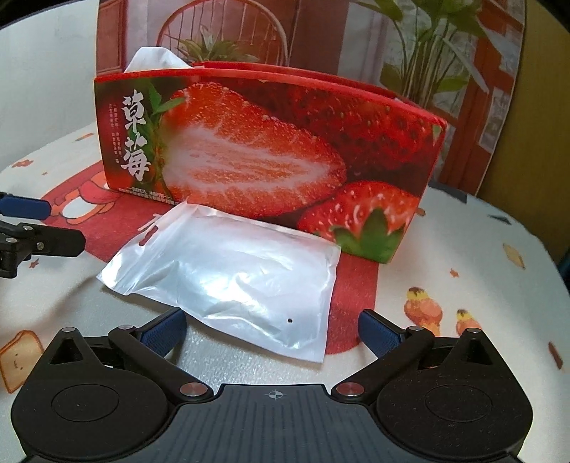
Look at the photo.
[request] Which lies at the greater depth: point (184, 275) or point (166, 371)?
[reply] The more distant is point (184, 275).
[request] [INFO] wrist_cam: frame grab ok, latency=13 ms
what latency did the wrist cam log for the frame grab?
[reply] 13 ms
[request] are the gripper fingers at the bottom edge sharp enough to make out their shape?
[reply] Yes, the black fingers and their rounded pads are clearly visible.
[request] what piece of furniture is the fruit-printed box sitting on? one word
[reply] Table
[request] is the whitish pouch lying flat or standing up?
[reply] It's lying flat.
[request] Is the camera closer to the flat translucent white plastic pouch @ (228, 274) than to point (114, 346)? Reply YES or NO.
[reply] NO
